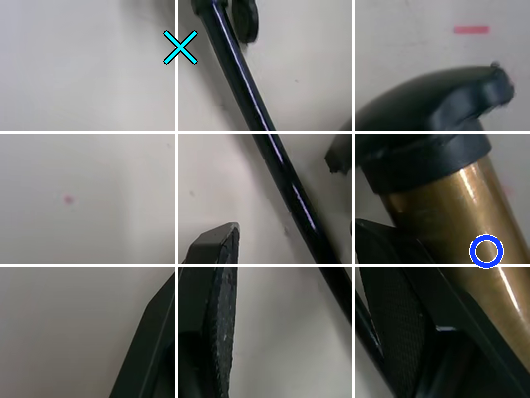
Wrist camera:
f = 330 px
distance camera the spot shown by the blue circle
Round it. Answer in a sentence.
The spot shown by the blue circle sits 0.08 m from the camera.

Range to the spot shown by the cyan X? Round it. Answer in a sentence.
In this image, the depth of the spot shown by the cyan X is roughly 0.11 m.

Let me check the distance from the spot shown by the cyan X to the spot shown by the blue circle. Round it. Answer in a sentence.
Going straight from the spot shown by the cyan X to the spot shown by the blue circle covers 0.11 m.

